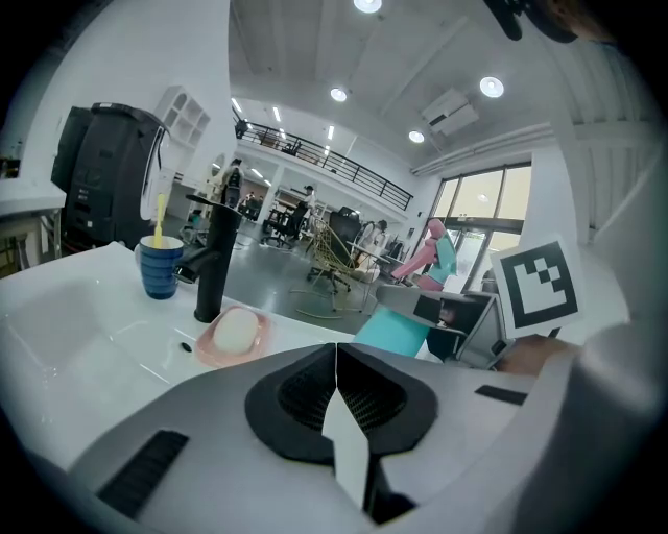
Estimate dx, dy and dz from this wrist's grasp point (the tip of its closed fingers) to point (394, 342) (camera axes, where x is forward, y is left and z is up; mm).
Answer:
(54, -60, -34)

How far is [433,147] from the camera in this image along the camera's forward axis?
426.3 cm

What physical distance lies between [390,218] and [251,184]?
17.153 feet

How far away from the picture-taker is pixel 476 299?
100 millimetres

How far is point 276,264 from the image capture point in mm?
2135

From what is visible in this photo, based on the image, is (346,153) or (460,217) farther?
(346,153)

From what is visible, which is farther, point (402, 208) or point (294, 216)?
point (402, 208)

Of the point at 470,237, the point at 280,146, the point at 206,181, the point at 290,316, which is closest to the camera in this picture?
the point at 290,316

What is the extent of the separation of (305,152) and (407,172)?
3.88 m

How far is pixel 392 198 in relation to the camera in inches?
209.40

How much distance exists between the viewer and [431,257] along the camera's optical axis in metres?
0.16

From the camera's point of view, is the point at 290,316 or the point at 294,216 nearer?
the point at 290,316

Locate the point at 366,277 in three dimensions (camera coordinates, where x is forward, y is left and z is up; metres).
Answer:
(3.227, -0.671, -0.240)

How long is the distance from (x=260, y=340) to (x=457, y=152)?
606.5cm

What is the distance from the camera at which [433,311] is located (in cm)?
12.6

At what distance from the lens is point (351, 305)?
6.047 ft

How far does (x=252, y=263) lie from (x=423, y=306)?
2.01 meters

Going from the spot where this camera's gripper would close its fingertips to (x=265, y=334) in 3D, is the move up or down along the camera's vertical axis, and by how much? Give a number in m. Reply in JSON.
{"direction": "down", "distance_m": 0.059}

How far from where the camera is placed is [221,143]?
2470 millimetres

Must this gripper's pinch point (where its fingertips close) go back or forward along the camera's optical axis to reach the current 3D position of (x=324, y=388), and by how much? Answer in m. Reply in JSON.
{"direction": "back", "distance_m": 0.027}

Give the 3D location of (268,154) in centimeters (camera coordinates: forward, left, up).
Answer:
(448.0, 223.7, 380.8)

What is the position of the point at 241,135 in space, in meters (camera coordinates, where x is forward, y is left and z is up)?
(4.240, 3.377, 4.793)

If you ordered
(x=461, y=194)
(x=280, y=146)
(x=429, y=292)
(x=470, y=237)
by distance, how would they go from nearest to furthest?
(x=429, y=292) → (x=470, y=237) → (x=461, y=194) → (x=280, y=146)

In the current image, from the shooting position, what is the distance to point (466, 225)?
11.774 feet

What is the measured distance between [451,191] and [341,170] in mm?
3918

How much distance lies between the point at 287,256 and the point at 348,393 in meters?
2.82

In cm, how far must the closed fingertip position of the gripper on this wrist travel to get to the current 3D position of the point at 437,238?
13.8
